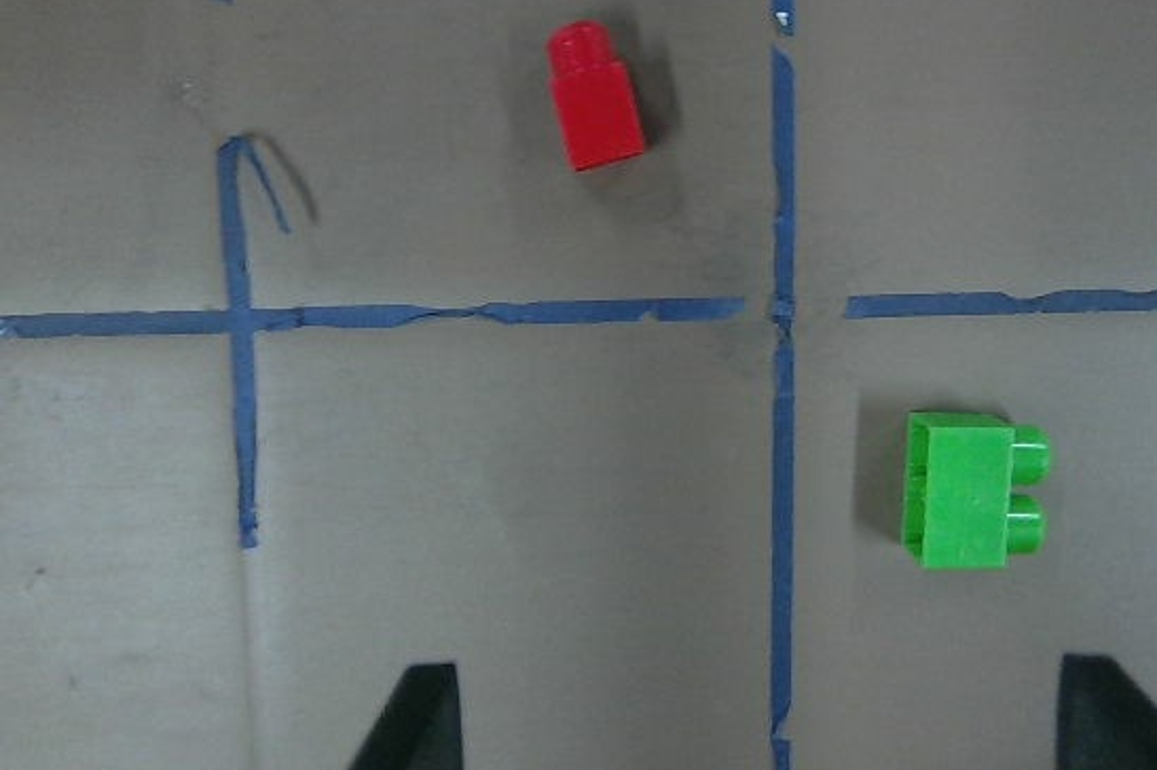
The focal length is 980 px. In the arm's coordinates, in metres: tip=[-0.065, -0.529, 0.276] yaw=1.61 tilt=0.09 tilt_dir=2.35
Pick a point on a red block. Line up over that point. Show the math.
Red block: at (595, 94)
Spot straight below the gripper: (669, 423)
Gap right in the image ≈ -0.028 m
Gap up in the image ≈ 0.140 m
Image right, in the arm's axes = (cos(yaw), sin(yaw)) = (cos(1.61), sin(1.61)) = (-0.039, 0.999)
Image up, in the arm's axes = (-sin(yaw), cos(yaw)) = (-0.999, -0.039)
Move = gap right × image right + gap up × image up = -0.028 × (-0.039, 0.999) + 0.140 × (-0.999, -0.039) = (-0.139, -0.033) m
New position = tip + move = (-0.065, -0.529) + (-0.139, -0.033) = (-0.204, -0.562) m
Length of the move = √((-0.139)² + (-0.033)²) = 0.143 m
Lined up to begin with (within 0.02 m)? 0.143 ≥ 0.02, so no
